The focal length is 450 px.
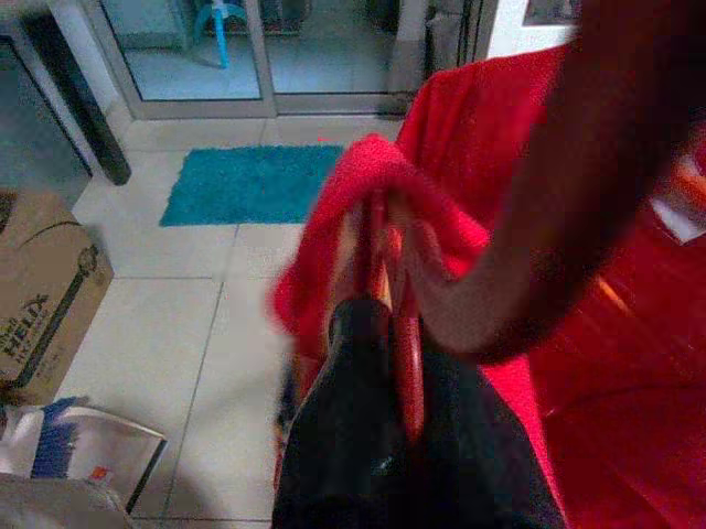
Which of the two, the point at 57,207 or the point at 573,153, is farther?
the point at 57,207

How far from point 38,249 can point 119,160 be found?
46.5cm

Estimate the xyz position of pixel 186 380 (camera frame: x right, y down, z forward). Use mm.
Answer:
(-336, 230, 893)

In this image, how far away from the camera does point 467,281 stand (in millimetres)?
65

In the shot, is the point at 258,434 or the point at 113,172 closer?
the point at 258,434

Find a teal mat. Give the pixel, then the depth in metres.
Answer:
(248, 183), 1.216 metres

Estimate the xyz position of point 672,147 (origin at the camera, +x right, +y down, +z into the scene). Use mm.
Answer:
(39, -15, 55)

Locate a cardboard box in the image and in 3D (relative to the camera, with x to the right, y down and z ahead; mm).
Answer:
[39,288], at (-583, 42, 822)

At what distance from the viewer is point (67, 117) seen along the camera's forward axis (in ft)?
3.573

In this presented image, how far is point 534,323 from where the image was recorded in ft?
0.202

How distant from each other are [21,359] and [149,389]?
22.0cm

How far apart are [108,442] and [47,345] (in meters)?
0.220

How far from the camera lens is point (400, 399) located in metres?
0.066

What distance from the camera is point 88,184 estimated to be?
1.216 meters

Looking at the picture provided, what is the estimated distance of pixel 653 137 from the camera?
0.179 feet

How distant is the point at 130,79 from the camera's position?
1.274 meters

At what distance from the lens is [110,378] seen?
2.922 ft

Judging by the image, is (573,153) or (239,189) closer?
(573,153)

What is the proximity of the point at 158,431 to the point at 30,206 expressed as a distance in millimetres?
484
